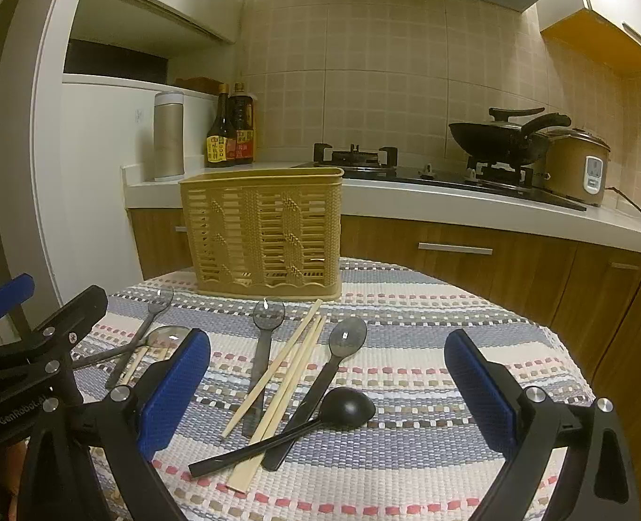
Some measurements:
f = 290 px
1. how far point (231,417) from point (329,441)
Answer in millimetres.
approximately 65 mm
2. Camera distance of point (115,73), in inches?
approximately 26.0 in
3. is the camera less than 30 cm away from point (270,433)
yes
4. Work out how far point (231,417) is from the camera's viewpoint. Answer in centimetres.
approximately 16.2 cm
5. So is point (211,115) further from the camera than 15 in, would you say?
yes
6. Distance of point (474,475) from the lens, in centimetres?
approximately 11.3 cm
